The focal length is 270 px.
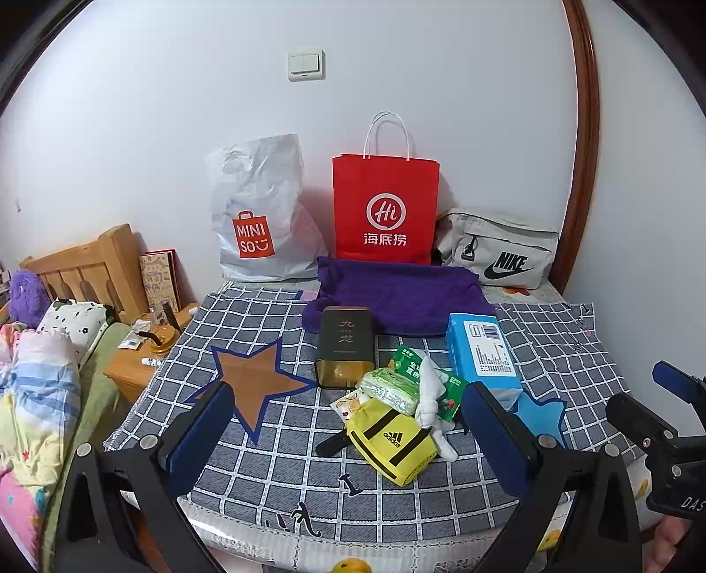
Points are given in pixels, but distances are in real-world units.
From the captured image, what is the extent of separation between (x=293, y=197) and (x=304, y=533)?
0.530 m

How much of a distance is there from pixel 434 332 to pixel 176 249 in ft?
2.679

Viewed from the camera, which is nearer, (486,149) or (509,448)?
(509,448)

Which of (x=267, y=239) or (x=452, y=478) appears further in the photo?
(x=267, y=239)

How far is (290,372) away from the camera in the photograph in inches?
15.78

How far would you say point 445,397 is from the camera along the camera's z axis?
303 millimetres

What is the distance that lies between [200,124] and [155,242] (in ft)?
1.413

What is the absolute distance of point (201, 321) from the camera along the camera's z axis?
1.594ft

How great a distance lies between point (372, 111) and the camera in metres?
0.527

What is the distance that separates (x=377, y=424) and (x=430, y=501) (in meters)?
0.117

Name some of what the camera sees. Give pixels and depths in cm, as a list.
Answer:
- checked cloth (274, 476): 26.4 cm

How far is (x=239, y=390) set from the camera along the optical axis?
36.4cm

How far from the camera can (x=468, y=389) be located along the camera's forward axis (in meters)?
0.102

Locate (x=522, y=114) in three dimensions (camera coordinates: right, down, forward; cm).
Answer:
(46.7, -51.5, 47.4)

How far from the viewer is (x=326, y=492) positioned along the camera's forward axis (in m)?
0.251

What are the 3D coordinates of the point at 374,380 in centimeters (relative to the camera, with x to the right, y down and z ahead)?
(3.1, 8.7, 31.0)

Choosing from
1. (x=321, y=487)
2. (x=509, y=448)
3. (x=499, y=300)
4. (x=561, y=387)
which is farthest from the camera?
(x=499, y=300)

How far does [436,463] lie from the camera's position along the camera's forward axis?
10.94 inches
